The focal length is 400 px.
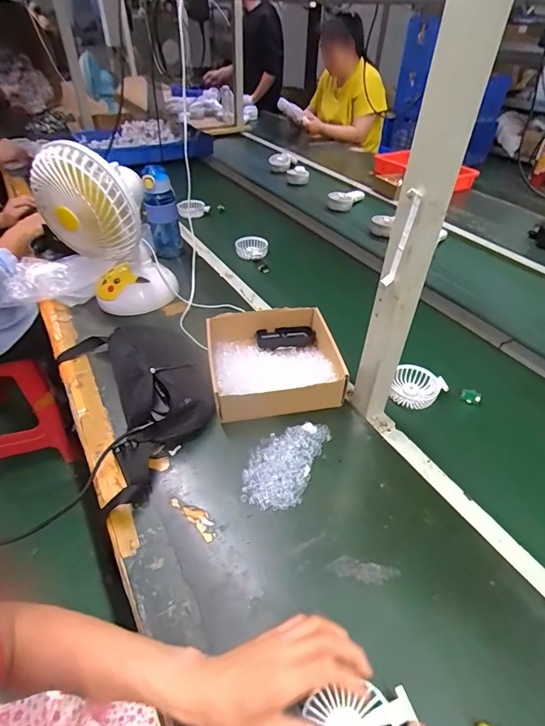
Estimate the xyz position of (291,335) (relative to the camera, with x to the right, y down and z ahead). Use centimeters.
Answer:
(3.7, -5.2, 77.1)

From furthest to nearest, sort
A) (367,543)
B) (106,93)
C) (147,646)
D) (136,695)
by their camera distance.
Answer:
1. (106,93)
2. (367,543)
3. (147,646)
4. (136,695)

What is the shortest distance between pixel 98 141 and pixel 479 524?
5.930 feet

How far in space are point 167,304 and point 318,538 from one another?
0.584 metres

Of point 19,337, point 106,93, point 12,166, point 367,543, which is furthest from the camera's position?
point 106,93

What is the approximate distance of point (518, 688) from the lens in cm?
39.5

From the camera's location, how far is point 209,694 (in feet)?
1.072

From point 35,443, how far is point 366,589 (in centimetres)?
117.7

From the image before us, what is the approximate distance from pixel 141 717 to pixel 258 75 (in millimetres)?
2793

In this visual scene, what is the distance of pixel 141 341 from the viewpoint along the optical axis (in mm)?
683

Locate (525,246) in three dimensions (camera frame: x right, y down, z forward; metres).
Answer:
(0.797, -0.366, 1.272)

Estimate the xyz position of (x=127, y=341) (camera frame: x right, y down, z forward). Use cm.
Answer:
(-24.2, -3.5, 67.4)

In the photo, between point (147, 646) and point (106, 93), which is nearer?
point (147, 646)

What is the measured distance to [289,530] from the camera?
0.512 m

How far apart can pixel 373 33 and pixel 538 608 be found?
2.181m

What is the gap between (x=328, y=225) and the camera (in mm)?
1398

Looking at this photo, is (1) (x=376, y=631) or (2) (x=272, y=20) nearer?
(1) (x=376, y=631)

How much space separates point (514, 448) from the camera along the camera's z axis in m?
0.692

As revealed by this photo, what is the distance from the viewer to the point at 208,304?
2.875 feet

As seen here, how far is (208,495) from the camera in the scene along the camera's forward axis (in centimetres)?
54.6

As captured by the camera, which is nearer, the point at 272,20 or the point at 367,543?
the point at 367,543

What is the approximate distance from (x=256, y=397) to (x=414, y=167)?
0.364 metres

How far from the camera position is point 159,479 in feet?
1.851
